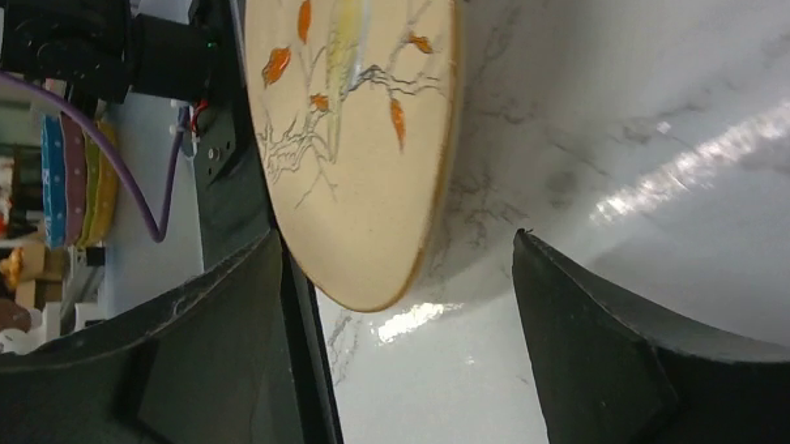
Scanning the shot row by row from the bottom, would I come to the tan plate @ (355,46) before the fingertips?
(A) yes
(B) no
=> B
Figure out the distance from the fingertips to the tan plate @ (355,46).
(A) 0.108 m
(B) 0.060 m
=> A
